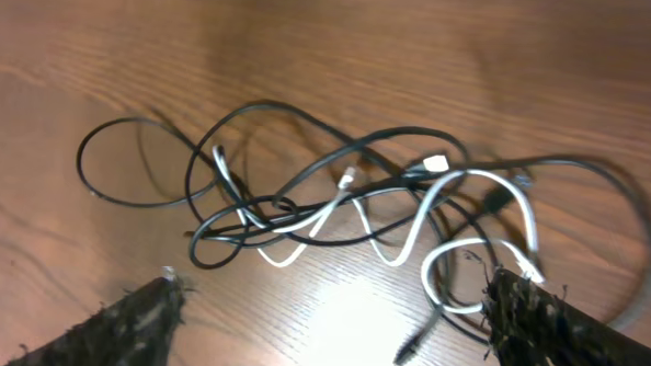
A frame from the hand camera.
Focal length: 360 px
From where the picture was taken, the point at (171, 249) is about 0.393 metres away.
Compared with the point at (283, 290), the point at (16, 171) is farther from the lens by 0.165 metres.
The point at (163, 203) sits 0.396 metres from the camera.
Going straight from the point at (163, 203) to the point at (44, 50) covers 0.307 metres.
